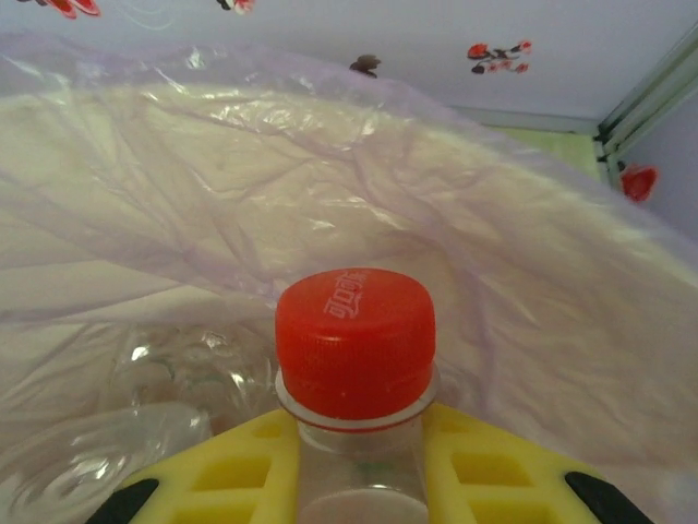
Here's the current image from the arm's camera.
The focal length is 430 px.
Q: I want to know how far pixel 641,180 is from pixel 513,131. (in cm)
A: Around 16.5 centimeters
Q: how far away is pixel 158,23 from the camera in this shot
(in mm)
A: Around 402 millimeters
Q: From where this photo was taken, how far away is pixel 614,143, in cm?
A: Around 50.3 centimeters
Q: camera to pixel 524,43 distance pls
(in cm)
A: Around 41.4 centimeters
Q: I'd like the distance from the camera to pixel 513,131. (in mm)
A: Around 473 millimeters
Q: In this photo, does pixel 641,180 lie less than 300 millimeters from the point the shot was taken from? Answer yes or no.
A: No
